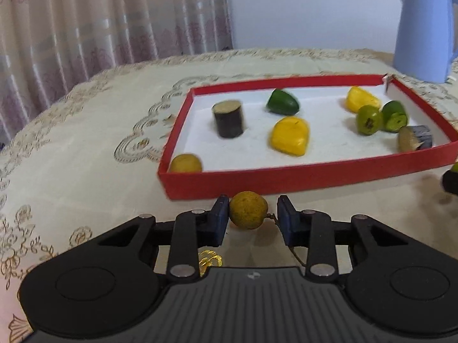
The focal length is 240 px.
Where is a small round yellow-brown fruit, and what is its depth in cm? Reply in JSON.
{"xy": [248, 206], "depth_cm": 13.2}
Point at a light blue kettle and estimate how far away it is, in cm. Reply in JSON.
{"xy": [424, 55], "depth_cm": 40.2}
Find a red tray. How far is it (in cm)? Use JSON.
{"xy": [204, 185], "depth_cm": 18.5}
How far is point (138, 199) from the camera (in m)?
0.201
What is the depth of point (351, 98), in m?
0.298
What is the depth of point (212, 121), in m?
0.307
